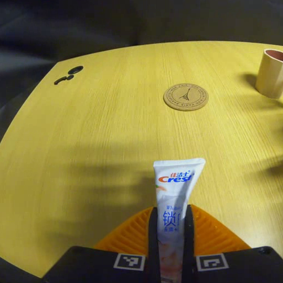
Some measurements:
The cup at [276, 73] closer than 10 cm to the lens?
No.
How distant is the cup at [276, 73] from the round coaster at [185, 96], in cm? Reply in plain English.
Around 19.9 cm, point to point.
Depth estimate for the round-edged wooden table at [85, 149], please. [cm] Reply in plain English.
I'd estimate 29.9 cm.
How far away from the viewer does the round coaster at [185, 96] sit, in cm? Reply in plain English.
Roughly 33.9 cm from the viewpoint.
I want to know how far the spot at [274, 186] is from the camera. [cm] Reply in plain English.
19.4 cm.
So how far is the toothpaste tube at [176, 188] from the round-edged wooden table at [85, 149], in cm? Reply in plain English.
Close to 20.3 cm.
